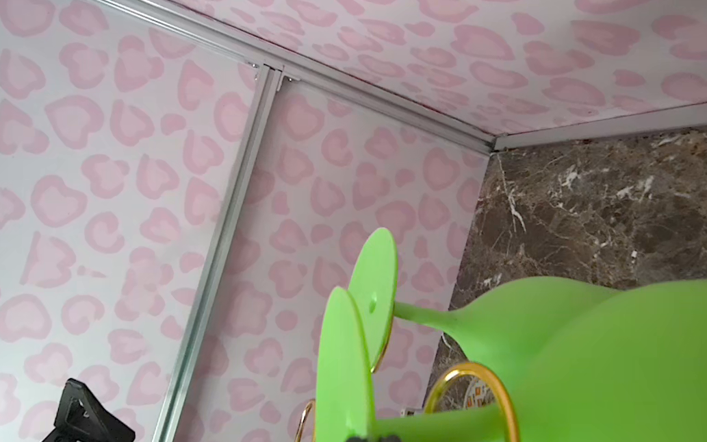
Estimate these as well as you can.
If I drew a straight line from the surface at <382, 397> to the surface at <144, 72>, how long would it be? Answer: 25.4 in
how far between the surface at <222, 264> and the surface at <254, 11> Answer: 14.0 in
80 in — is the surface at <456, 249> closer than that to the camera? Answer yes or no. Answer: Yes
is the surface at <148, 434> closer than 70 in to the camera
Answer yes or no. Answer: Yes
Camera-wise, the surface at <638, 258> or the surface at <144, 72>, which is closer? Answer: The surface at <638, 258>
Depth of the surface at <382, 397> minus depth of the surface at <254, 11>? Answer: 8.7 in
Estimate, in the real 3D scene, the distance from the surface at <456, 249> to the surface at <148, 434>. Answer: 23.2 in
The surface at <222, 264> is how far from the camera? Answer: 28.7 in
